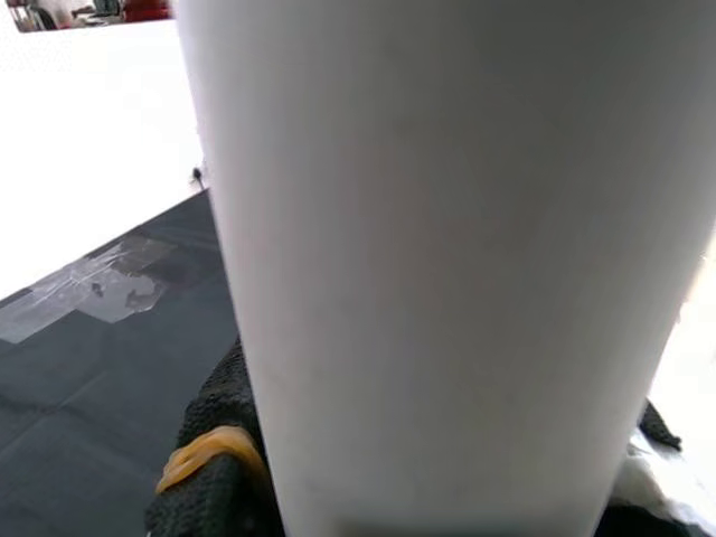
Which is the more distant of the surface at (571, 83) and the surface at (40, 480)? the surface at (40, 480)
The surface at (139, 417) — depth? 23.8 centimetres
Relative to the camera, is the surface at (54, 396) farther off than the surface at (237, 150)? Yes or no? yes
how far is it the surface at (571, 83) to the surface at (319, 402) 4.1 centimetres
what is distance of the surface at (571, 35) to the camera 3.4 centimetres
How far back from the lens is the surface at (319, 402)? 5.3 centimetres
